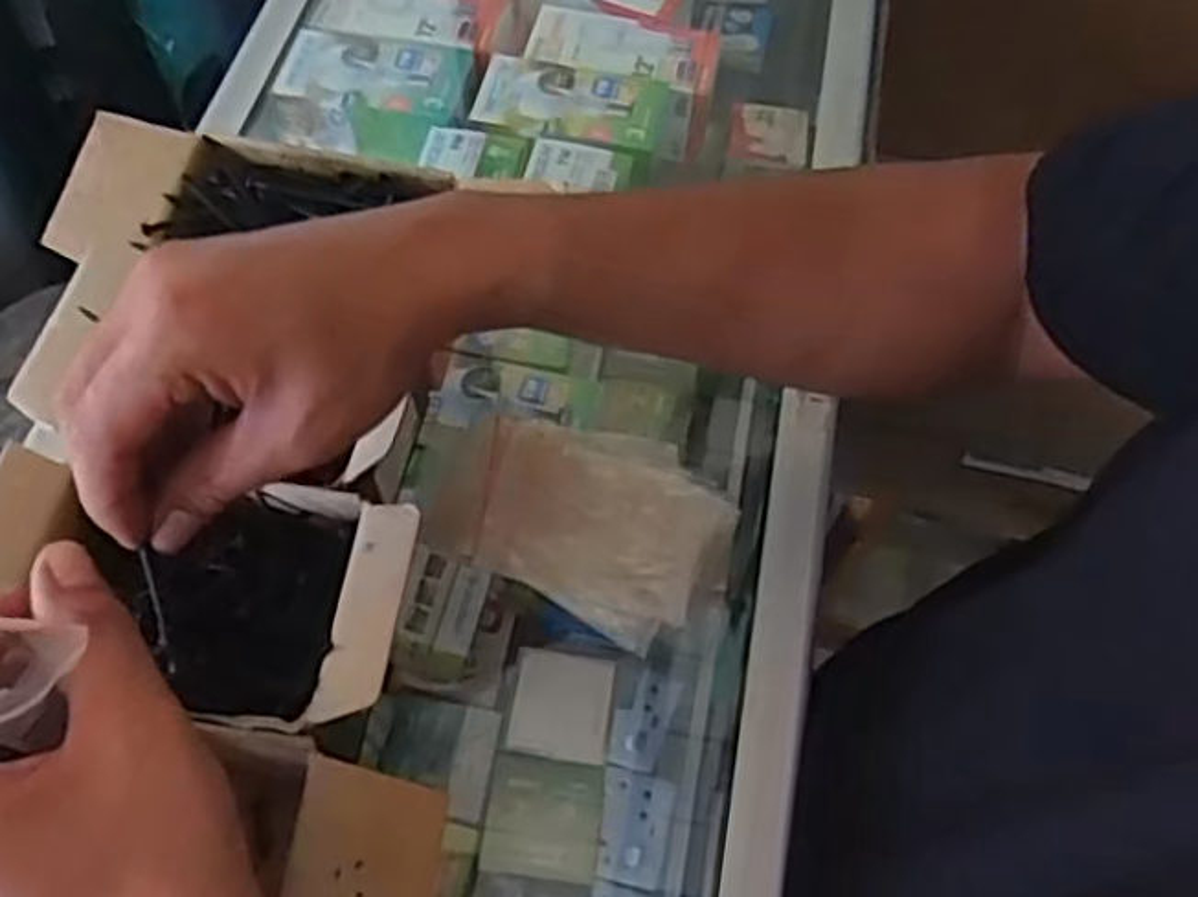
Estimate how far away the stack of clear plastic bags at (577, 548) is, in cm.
47.9
